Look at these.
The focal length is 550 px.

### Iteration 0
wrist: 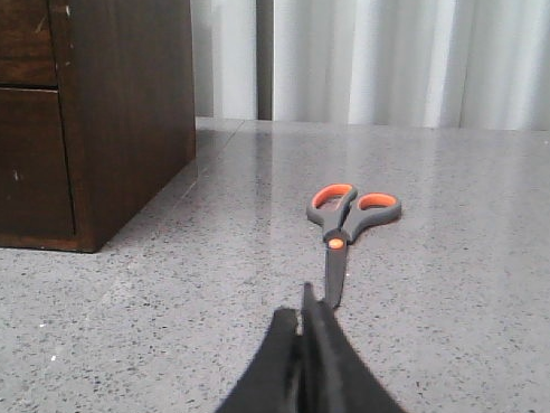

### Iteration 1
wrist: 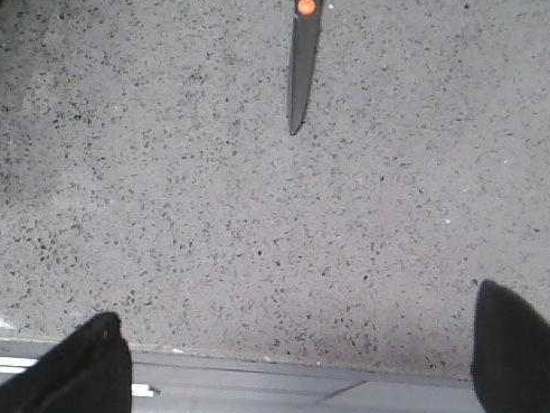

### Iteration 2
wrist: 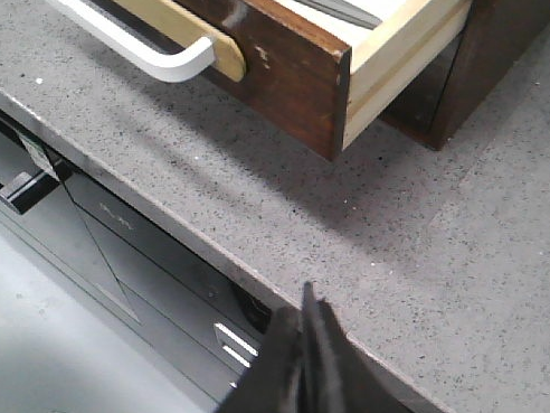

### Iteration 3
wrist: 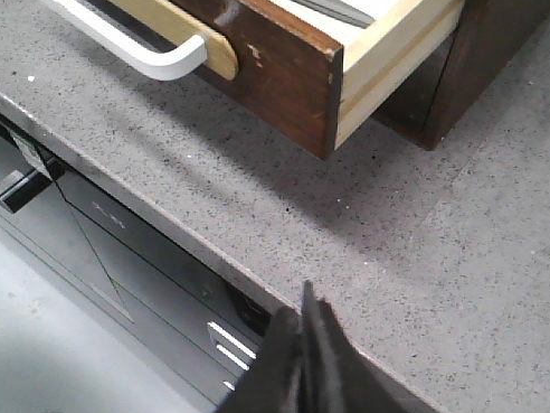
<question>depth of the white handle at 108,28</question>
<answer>29 cm.</answer>
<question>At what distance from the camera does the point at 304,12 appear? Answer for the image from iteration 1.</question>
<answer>31 cm.</answer>
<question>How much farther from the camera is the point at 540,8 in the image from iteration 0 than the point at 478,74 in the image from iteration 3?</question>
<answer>29 cm.</answer>
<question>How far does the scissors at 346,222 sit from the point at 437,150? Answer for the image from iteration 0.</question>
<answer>27 cm.</answer>
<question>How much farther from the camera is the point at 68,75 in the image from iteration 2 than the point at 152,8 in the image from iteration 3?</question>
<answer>19 cm.</answer>
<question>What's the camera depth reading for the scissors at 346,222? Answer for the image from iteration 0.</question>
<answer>43 cm.</answer>
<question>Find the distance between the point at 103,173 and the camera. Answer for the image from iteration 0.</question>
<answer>40 cm.</answer>
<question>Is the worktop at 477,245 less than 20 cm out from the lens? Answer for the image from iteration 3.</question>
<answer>No.</answer>
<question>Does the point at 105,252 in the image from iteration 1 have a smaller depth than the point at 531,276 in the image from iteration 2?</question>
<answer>Yes.</answer>
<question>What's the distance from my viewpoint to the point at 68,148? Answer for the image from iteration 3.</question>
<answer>45 cm.</answer>
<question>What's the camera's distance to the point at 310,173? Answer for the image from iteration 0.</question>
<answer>57 cm.</answer>
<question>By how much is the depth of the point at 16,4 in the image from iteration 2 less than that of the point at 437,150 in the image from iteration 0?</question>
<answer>12 cm.</answer>
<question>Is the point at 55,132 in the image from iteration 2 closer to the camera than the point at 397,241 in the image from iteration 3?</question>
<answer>No.</answer>
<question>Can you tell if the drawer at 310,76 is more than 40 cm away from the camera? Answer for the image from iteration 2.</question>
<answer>No.</answer>
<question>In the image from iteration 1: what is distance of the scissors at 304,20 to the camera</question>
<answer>31 cm.</answer>
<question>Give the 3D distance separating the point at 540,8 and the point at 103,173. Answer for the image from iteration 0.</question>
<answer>61 cm.</answer>
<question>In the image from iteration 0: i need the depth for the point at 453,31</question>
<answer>72 cm.</answer>
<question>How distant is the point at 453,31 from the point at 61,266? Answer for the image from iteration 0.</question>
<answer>58 cm.</answer>
